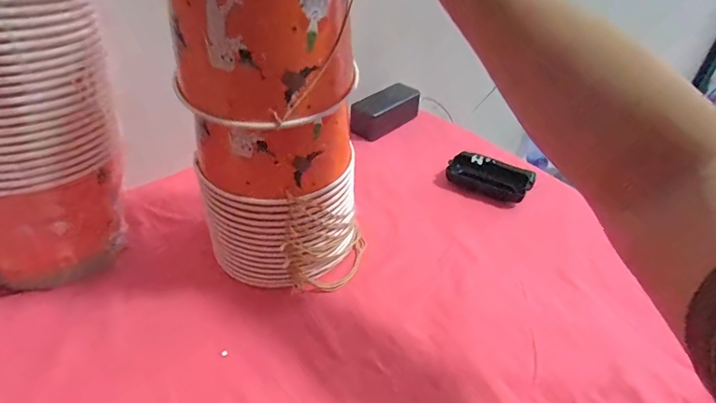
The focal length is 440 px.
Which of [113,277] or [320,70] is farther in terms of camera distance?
[113,277]

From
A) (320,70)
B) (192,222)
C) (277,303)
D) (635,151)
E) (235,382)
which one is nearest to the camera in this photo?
(635,151)

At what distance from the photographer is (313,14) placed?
1.005 ft

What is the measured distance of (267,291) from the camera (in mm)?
453

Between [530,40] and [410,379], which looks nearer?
[530,40]

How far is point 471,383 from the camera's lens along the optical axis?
0.391 m

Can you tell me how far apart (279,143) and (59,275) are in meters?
0.279

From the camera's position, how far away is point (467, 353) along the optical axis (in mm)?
413

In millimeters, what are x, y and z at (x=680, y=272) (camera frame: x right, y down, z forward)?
(178, 39, 241)

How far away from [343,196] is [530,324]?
0.234 meters

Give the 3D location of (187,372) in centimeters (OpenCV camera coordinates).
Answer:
(-15.4, 15.4, 39.4)

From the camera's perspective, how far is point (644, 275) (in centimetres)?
25.5

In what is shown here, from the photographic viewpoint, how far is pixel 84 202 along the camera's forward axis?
422mm

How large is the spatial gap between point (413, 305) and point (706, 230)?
10.75 inches

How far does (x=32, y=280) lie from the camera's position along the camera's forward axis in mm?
444

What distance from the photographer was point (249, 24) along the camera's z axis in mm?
293

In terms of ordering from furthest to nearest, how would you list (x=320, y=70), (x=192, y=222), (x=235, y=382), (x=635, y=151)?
(x=192, y=222), (x=235, y=382), (x=320, y=70), (x=635, y=151)

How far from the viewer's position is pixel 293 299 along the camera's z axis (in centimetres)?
45.1

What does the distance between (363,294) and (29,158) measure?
32.4 cm

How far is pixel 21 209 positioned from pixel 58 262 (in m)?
0.076

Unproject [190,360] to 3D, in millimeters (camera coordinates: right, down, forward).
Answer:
(-155, 147, 403)

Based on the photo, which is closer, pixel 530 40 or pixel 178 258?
pixel 530 40

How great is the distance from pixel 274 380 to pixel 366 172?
0.336 metres
